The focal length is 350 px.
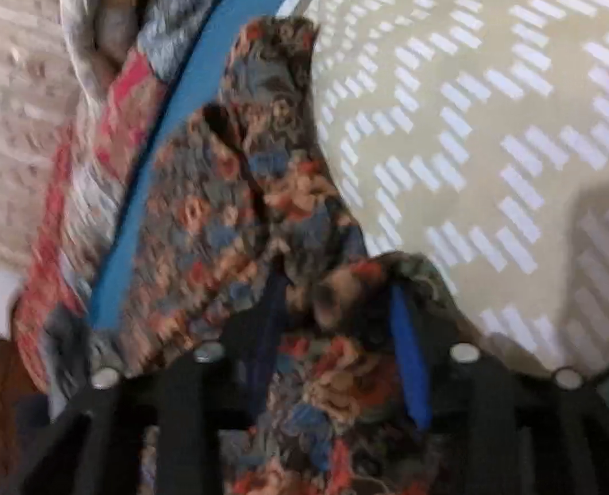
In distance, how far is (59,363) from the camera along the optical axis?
49.5cm

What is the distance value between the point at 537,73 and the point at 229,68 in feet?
0.661

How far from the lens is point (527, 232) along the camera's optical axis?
0.301 ft

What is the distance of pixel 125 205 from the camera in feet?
2.199

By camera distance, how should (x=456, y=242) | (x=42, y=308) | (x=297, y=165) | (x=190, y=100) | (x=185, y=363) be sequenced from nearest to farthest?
(x=185, y=363) → (x=456, y=242) → (x=297, y=165) → (x=190, y=100) → (x=42, y=308)

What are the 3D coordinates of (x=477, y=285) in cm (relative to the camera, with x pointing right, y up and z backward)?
(5.6, -1.3, -10.5)

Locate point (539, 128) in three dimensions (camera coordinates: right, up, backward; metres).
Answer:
(0.075, 0.036, -0.089)

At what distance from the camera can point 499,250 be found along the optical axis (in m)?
0.099

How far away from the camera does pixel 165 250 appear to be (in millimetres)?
306

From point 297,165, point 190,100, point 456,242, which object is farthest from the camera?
point 190,100

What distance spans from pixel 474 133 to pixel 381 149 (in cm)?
4.7

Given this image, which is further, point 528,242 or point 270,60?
point 270,60

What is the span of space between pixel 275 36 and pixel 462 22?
5.23 inches

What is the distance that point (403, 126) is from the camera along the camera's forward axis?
0.462ft

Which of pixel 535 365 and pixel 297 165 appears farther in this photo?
pixel 297 165

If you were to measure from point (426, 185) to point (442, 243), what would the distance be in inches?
0.96

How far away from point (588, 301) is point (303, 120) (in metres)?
0.173

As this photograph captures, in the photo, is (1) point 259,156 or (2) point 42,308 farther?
(2) point 42,308

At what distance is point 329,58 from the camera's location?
0.644 feet

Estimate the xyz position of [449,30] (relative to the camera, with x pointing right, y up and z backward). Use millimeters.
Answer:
(63, 95, -124)

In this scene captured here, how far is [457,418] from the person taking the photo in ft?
0.213

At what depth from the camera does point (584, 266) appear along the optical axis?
75 millimetres

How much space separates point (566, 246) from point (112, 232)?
31.93 inches
